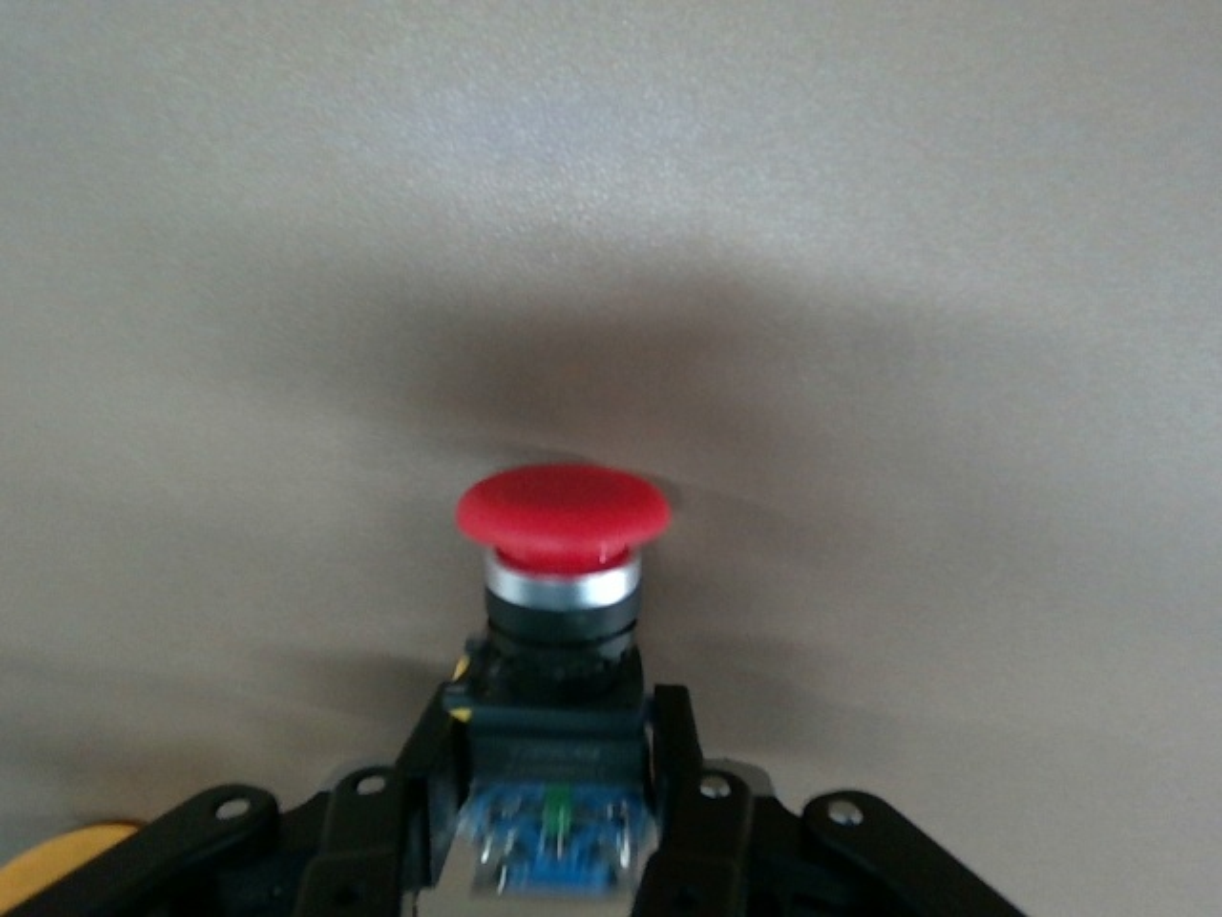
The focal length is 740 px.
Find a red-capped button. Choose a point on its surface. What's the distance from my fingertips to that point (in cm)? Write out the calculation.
Where the fingertips would meet: pixel (567, 730), depth ≈ 16.4 cm
Red-capped button: pixel (558, 520), depth ≈ 13.2 cm
Forward = object depth − fingertip depth = 13.2 − 16.4 = -3.2 cm
Right of the fingertips ≈ 0.1 cm
Down from the fingertips ≈ -4.9 cm
Total distance = √(forward² + right² + down²) = √((-3.2)² + 0.1² + (-4.9)²) = 5.9 cm
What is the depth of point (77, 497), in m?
0.157
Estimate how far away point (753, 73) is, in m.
0.133
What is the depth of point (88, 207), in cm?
14.1
